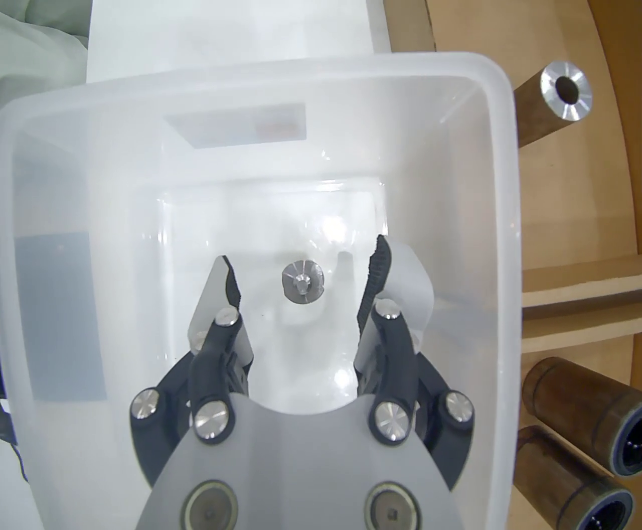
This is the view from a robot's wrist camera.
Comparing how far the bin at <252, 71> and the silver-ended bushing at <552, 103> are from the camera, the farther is the silver-ended bushing.
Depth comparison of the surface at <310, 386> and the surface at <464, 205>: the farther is the surface at <310, 386>.
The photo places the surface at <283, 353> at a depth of 7.0 in.
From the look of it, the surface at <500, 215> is 3.0 in from the camera.
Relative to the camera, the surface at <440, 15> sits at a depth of 6.9 in.
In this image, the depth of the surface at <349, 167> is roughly 6.4 in.
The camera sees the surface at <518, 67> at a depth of 6.8 in.
